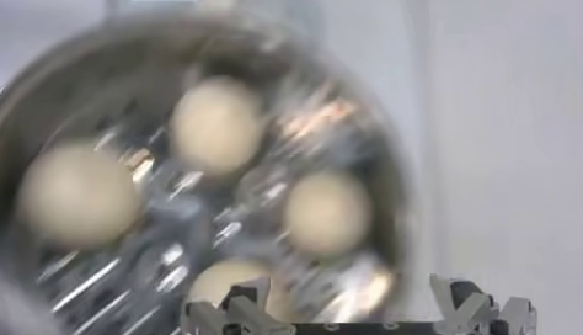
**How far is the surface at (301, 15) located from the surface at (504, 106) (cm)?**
33.0 centimetres

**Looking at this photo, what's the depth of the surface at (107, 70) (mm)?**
332 millimetres

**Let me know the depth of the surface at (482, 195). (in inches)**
19.8 inches

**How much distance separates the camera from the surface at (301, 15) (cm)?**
63.7 centimetres

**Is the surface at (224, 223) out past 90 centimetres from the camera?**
nope

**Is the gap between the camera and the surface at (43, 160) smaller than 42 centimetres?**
yep

